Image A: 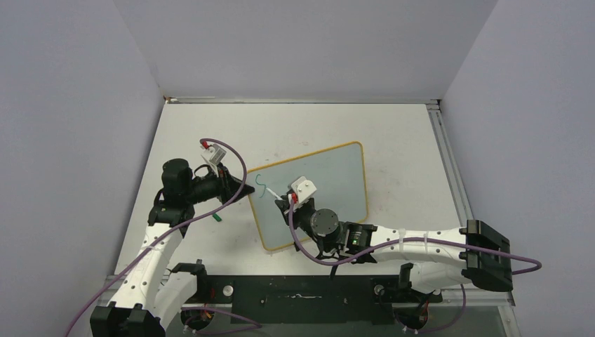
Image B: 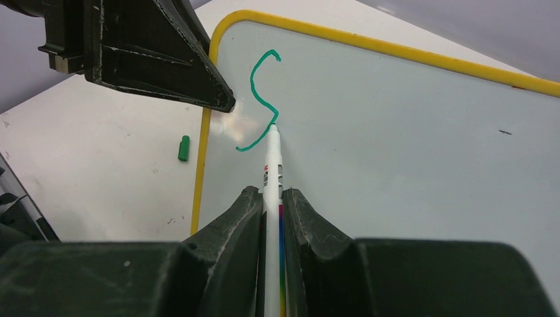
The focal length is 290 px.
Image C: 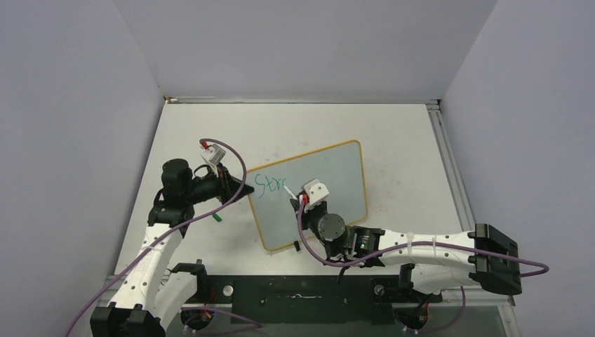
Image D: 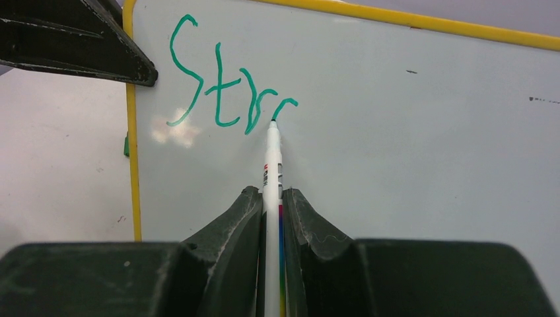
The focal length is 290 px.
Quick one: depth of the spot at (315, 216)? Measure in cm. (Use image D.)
10 centimetres.

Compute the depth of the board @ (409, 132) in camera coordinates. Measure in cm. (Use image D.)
17 centimetres.

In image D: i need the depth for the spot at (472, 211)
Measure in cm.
18 centimetres.

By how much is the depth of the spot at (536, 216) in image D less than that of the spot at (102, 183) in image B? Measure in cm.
22 centimetres.

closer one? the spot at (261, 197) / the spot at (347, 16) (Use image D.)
The spot at (261, 197).

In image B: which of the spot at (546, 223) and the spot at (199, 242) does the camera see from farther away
The spot at (546, 223).

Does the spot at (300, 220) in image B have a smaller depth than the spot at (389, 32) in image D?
Yes.

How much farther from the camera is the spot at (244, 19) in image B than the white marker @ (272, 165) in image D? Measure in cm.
3 centimetres.

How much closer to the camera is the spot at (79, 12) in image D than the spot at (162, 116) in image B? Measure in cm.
30 centimetres.

